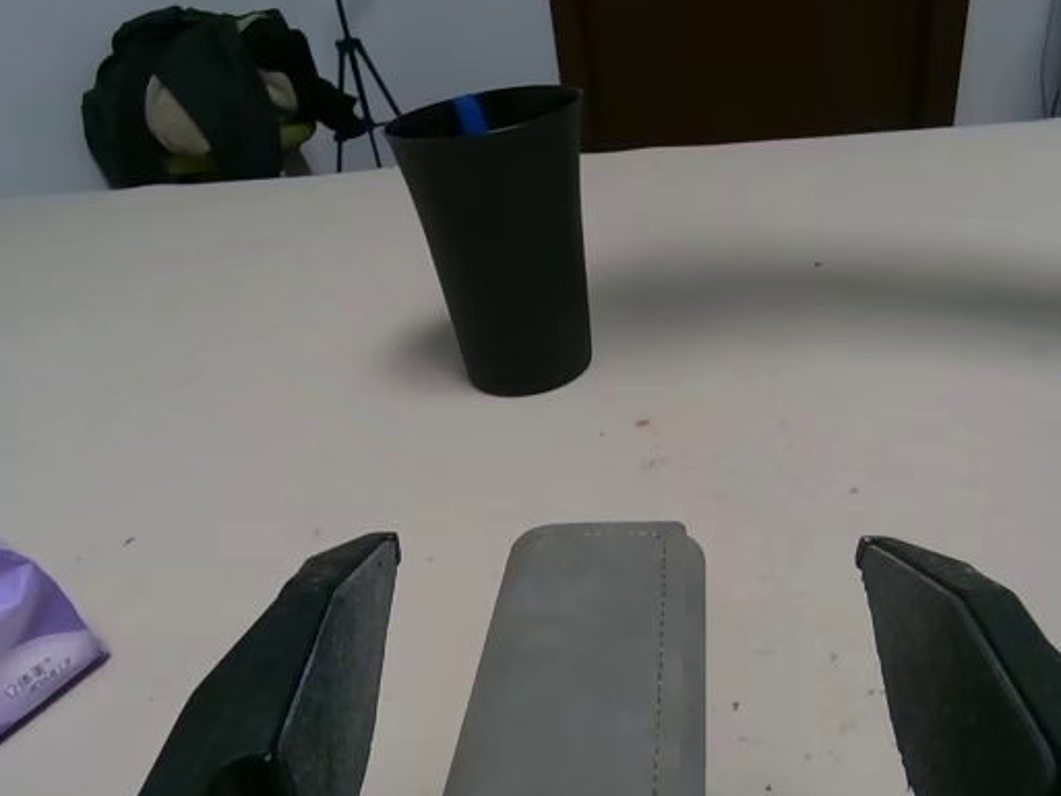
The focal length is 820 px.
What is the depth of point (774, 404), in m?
0.337
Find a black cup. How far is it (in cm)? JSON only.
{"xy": [497, 195], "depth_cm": 32.1}
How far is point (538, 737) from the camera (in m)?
0.191
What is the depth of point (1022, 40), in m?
1.659
